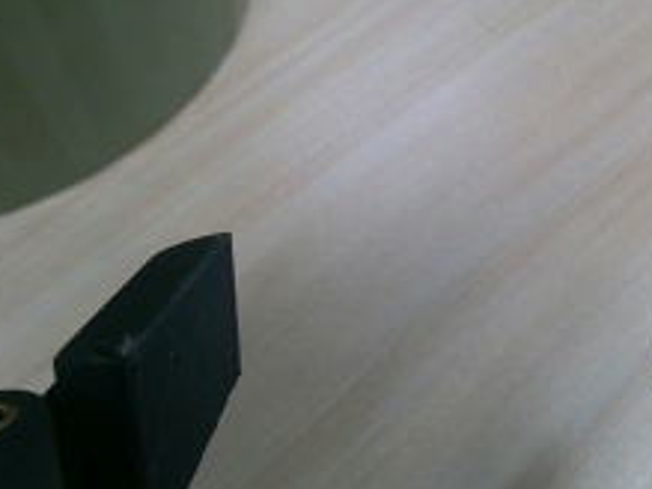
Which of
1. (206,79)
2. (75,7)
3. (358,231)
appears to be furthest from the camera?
(206,79)

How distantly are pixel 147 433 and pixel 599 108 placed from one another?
0.145 metres

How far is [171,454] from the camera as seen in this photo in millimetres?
77

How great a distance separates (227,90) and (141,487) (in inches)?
4.81

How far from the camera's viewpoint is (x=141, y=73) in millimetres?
151

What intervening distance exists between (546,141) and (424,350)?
0.066 metres

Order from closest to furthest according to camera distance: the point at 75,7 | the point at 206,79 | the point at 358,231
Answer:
the point at 75,7, the point at 358,231, the point at 206,79

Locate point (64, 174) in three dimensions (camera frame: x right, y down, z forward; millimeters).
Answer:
(-60, -16, 156)

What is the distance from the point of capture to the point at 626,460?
0.125 metres

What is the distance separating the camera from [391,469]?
126 mm

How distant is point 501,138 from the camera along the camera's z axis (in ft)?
0.536

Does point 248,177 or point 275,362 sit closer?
point 275,362

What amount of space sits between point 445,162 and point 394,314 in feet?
0.142

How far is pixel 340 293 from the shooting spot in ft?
0.475

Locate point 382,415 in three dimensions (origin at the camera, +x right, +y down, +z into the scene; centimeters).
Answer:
(1.2, 3.5, 13.1)

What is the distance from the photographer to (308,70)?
6.95 inches

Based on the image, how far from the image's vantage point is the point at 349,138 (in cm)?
16.5

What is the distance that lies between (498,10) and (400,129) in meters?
0.055

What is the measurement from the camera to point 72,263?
0.494 feet

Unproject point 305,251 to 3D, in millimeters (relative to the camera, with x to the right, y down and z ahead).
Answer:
(-4, 2, 150)

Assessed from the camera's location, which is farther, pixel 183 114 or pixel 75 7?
pixel 183 114

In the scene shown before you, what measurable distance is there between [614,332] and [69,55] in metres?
0.128

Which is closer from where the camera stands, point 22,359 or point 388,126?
point 22,359
